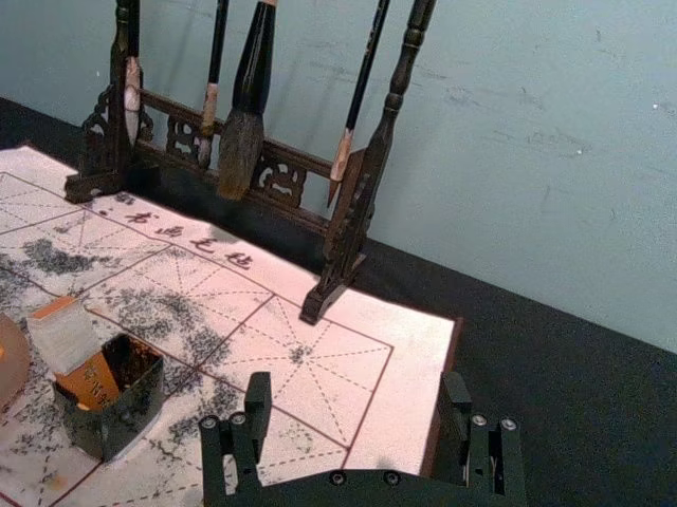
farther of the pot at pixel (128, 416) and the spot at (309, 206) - The spot at (309, 206).
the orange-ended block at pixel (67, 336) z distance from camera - 16.5 cm.
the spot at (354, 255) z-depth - 34.3 cm.
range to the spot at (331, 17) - 40.0 cm.
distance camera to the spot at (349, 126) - 28.7 cm.
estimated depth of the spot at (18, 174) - 39.8 cm.
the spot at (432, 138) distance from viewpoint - 40.9 cm.
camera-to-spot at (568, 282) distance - 41.6 cm.
